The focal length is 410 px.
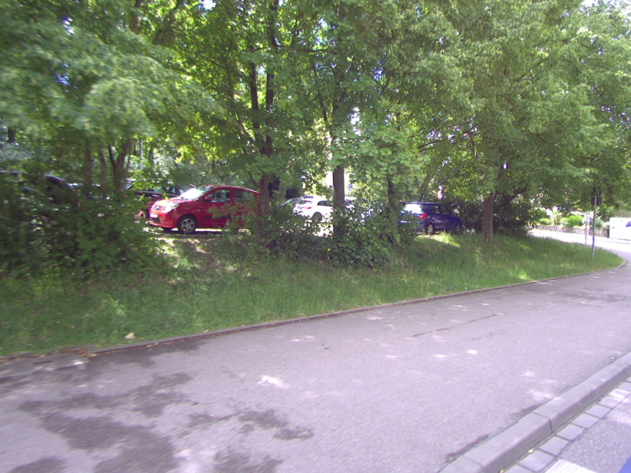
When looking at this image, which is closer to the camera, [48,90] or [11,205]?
[48,90]

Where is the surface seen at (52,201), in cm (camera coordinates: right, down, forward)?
(-509, -66, 816)

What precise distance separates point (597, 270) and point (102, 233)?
14.3 meters

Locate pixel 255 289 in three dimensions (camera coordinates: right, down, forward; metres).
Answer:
(-1.03, 0.88, 7.18)

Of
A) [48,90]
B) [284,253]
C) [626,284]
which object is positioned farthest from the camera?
[626,284]

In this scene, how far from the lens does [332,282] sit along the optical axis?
8.37 metres

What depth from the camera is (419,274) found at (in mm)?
10475

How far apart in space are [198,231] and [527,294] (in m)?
9.01

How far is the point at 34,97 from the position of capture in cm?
376

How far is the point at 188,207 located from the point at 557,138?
10.7m

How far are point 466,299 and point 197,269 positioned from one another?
5.36 metres

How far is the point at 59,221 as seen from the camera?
777 centimetres

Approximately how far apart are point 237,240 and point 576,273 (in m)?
10.3

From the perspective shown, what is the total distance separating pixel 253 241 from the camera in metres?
10.1

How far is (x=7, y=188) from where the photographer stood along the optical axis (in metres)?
7.57

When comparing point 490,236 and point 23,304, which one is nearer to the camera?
point 23,304

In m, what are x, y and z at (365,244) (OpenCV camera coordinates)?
(1.33, 0.20, 10.97)

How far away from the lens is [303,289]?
287 inches

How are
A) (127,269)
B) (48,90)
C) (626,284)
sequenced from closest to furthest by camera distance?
1. (48,90)
2. (127,269)
3. (626,284)

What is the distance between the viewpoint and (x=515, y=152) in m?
12.9

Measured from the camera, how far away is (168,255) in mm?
8933

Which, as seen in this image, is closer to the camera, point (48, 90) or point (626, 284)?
point (48, 90)

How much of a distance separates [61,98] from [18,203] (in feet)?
17.5
